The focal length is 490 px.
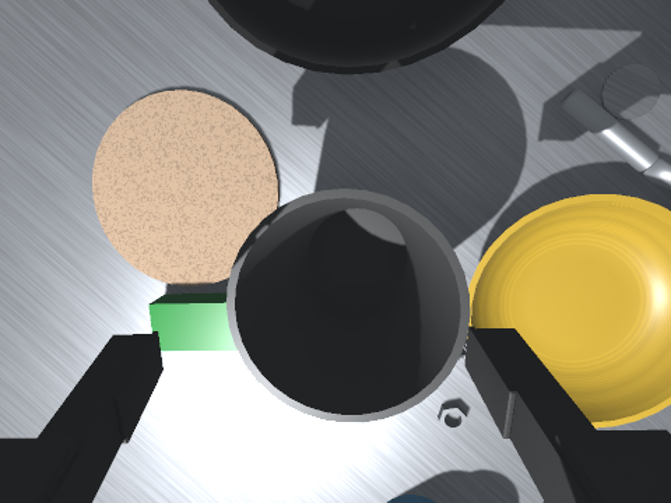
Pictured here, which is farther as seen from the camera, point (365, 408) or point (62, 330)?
point (62, 330)

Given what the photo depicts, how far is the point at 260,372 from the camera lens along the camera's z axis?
0.173 metres

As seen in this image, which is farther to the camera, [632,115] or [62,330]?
[62,330]

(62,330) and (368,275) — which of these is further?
(62,330)

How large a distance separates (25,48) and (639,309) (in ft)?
1.122

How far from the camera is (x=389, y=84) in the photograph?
0.242m

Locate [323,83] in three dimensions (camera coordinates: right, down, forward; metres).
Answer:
(-0.006, -0.084, 0.244)

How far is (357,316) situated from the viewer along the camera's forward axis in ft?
0.811

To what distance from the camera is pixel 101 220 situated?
264 mm

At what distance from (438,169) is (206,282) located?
5.34 inches

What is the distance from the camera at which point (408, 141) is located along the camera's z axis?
246mm

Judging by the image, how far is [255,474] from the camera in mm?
288

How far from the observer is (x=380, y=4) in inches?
9.10

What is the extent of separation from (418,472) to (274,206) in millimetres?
169

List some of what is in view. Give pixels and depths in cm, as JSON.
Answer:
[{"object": "cup", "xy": [348, 305], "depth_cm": 25.9}, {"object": "bowl", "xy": [607, 301], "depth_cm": 24.8}, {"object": "block", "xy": [192, 323], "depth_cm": 25.3}, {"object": "nut", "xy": [452, 424], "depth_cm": 26.8}, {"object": "coaster", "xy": [182, 186], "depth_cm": 25.6}]

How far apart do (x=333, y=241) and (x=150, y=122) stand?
114 mm

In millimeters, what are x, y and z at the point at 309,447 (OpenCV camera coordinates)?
(-15, 113, 282)

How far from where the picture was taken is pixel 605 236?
24.1 centimetres
